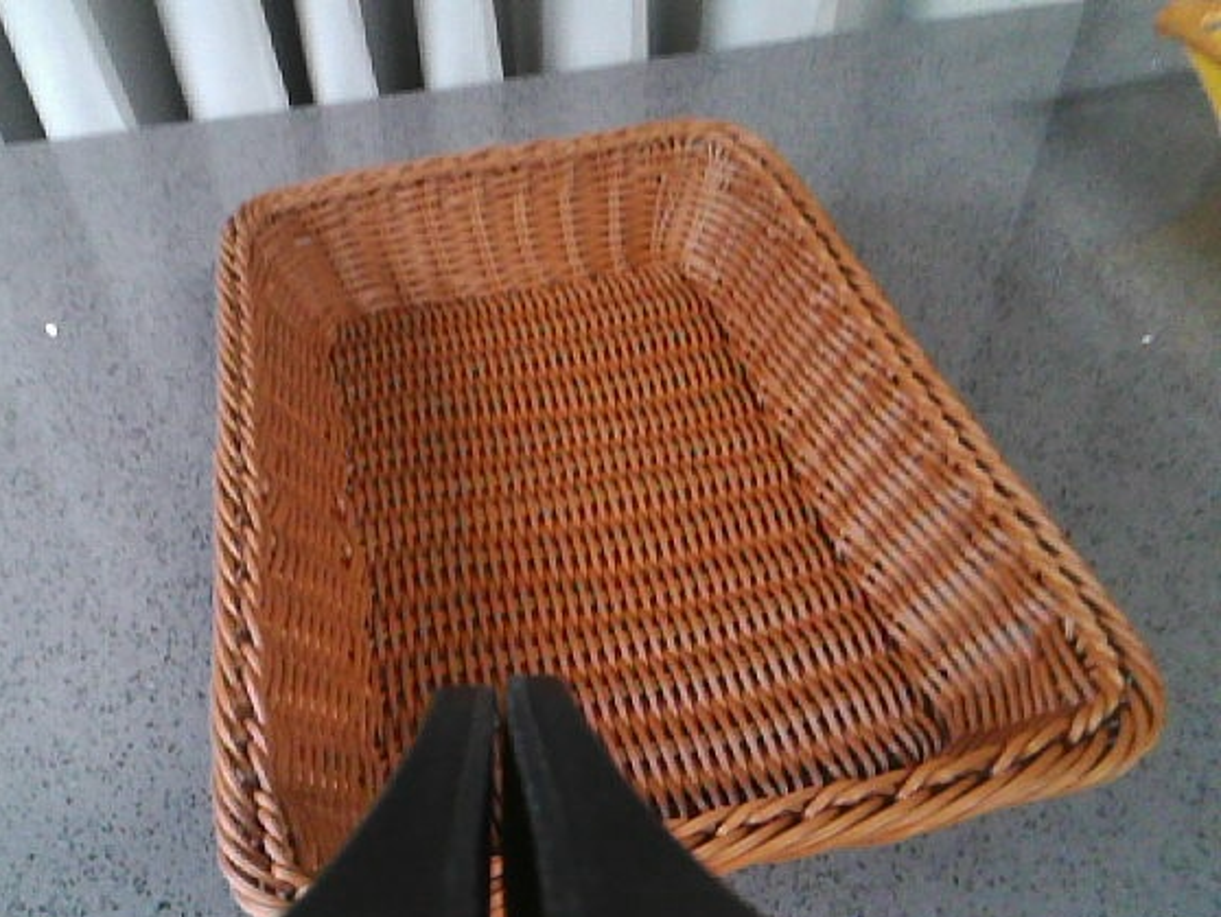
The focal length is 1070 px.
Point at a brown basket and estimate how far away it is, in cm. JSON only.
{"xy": [292, 633], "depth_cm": 32.0}
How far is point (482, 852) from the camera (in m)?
0.088
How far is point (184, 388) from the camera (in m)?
0.479
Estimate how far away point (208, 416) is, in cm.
46.5
